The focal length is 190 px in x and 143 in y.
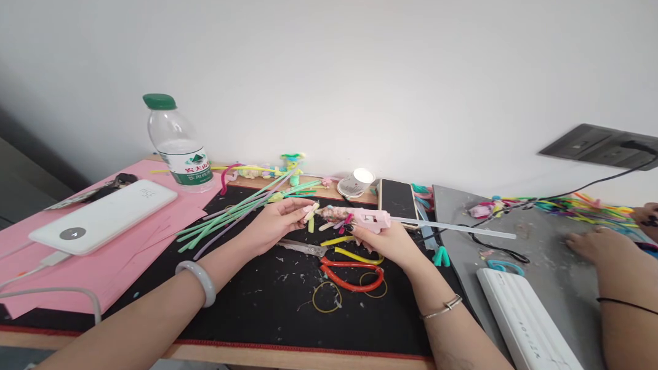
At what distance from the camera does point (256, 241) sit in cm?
25.8

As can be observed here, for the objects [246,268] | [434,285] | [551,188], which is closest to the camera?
[434,285]

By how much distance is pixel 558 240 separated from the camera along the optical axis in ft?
1.457

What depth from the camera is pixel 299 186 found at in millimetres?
449

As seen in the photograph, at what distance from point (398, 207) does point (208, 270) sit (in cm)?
34.3

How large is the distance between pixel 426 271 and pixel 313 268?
15.9cm

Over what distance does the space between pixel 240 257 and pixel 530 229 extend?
611mm

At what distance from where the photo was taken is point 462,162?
65.7 cm

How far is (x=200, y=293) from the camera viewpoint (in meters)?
0.216

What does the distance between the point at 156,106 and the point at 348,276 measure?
0.414 metres

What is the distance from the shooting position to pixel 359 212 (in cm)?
28.2

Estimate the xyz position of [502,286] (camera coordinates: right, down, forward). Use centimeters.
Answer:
(26.2, 20.3, 31.2)

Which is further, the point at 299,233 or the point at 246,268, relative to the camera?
the point at 299,233

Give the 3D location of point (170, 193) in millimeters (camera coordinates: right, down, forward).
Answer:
(-279, 21, 337)

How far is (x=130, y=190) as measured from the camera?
0.311m

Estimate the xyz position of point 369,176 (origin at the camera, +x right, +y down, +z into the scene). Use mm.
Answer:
(87, -24, 417)

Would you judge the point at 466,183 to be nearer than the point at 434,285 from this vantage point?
No

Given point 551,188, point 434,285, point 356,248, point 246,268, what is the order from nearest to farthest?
point 434,285
point 246,268
point 356,248
point 551,188

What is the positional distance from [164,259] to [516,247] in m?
0.623

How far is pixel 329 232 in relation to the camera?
1.192 ft

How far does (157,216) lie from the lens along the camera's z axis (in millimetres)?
326

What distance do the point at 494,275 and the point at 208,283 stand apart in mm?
411
